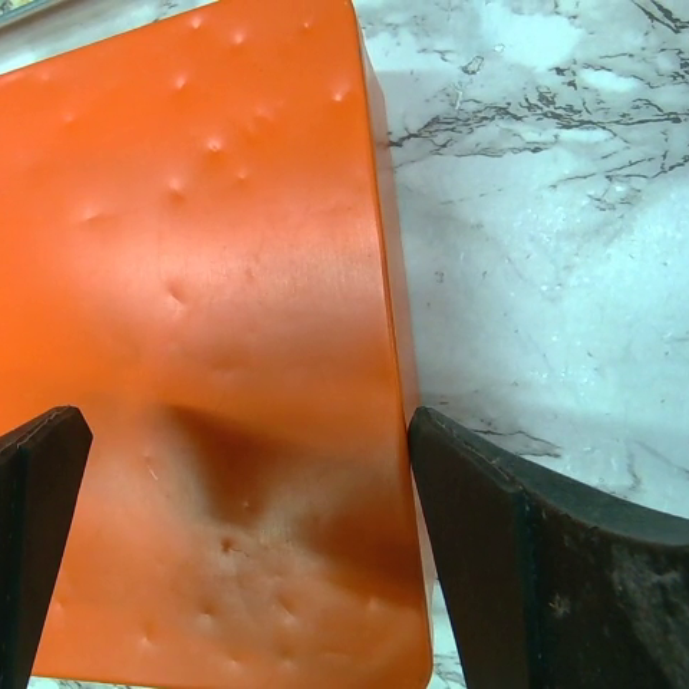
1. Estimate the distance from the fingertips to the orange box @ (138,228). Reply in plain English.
About 2.5 in straight-line.
